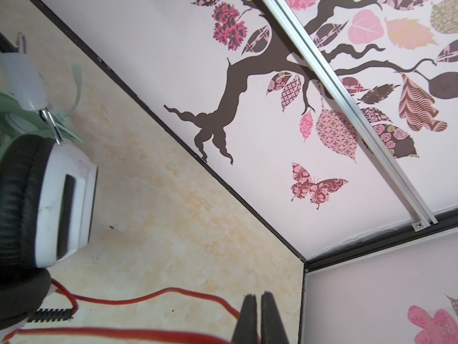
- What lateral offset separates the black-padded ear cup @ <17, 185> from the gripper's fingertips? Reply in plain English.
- Taken left-right from the claw, the black-padded ear cup @ <17, 185> is located 16.5 centimetres to the left.
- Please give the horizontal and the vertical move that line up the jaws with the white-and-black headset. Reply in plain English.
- Lining the jaws up with the white-and-black headset requires a translation of 15.4 centimetres to the left and 1.0 centimetres up.
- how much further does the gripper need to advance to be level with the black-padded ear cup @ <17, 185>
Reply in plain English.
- Along the tool axis, the black-padded ear cup @ <17, 185> sits beyond the tool tip by 7.2 centimetres.
